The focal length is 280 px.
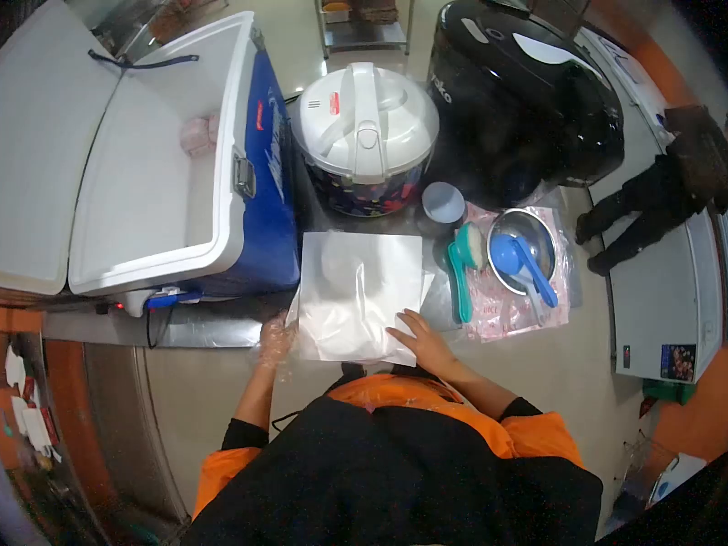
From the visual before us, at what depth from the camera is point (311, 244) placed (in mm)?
567

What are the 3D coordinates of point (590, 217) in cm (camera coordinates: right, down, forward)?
(142.8, -34.9, 128.7)

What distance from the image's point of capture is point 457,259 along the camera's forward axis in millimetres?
567

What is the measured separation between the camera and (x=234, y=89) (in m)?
0.27

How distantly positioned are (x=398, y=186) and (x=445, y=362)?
32.2cm

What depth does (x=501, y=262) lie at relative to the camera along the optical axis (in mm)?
546

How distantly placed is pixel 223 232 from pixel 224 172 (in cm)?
6.7

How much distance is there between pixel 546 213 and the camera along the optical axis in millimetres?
597

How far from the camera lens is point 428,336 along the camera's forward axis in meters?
0.51

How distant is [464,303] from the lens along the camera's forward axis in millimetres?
556

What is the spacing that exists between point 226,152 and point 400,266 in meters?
0.39

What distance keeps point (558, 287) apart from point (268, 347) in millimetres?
669

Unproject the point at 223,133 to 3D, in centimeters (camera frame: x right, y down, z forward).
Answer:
(-15.7, -16.1, 25.9)

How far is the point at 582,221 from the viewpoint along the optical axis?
130.6 cm

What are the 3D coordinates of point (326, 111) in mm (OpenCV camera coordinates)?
(-56, -259, 390)

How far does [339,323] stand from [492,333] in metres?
0.33

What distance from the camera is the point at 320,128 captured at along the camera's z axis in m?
0.38
